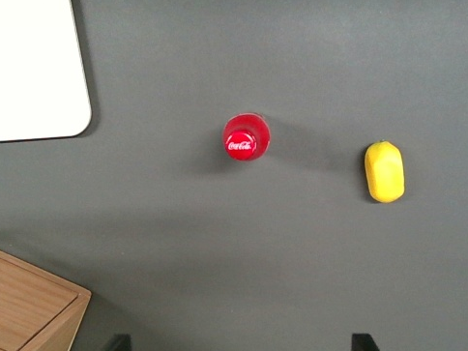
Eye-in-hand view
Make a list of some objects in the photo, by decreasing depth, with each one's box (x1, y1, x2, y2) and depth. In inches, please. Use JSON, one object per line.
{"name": "yellow oblong object", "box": [365, 141, 404, 203], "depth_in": 18.5}
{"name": "red coca-cola bottle", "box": [222, 113, 270, 161], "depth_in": 14.8}

